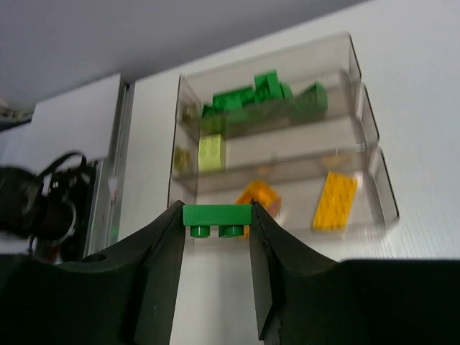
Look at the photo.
A time-of-flight sensor at the camera times light round trips. Which gives the shorter round trip: the green brick seen at x=197, y=215 or the pale yellow-green brick seen at x=211, y=149?
Answer:
The green brick.
To focus on the pale yellow-green brick seen at x=211, y=149 instead of the green brick seen at x=197, y=215, should a photographer set the lens nearer or farther?
Answer:
Farther.
